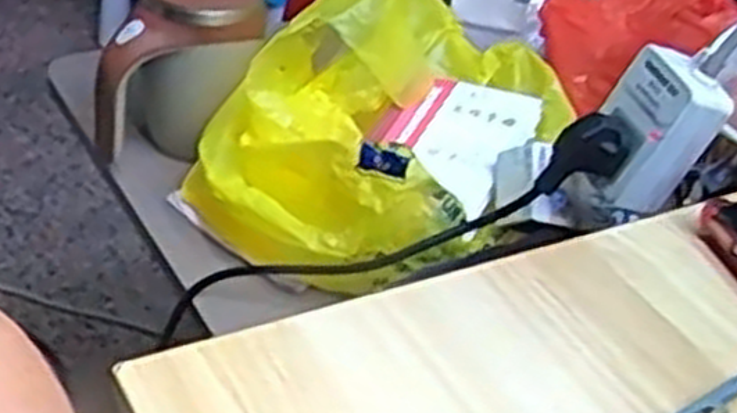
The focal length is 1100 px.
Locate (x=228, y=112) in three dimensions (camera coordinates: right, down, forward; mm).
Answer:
(-93, -62, 726)

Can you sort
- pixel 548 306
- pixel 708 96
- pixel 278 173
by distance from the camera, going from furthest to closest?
1. pixel 278 173
2. pixel 708 96
3. pixel 548 306

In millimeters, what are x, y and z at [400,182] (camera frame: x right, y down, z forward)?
(19, -14, 650)

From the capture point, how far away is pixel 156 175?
801mm

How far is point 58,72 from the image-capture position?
892mm

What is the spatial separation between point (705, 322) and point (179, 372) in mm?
225

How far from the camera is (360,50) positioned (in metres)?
0.756

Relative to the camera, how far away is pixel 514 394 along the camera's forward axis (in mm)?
431

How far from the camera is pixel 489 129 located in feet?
2.566

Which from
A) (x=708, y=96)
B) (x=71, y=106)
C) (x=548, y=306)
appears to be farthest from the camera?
(x=71, y=106)

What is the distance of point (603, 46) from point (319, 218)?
0.332m

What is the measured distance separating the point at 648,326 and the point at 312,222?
0.268 metres

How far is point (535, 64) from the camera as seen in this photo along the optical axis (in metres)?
0.819

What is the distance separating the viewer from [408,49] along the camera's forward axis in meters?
0.769

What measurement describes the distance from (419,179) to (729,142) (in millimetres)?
189

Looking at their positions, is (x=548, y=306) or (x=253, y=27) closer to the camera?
(x=548, y=306)

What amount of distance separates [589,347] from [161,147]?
1.517 feet

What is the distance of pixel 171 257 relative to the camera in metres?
0.744

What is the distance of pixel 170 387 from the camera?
40.7 cm

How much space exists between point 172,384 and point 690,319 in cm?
22.3

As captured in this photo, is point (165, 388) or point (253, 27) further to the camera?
point (253, 27)

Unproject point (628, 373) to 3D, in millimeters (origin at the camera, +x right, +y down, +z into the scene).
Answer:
(104, 67, 446)

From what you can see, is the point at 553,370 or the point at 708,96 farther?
the point at 708,96
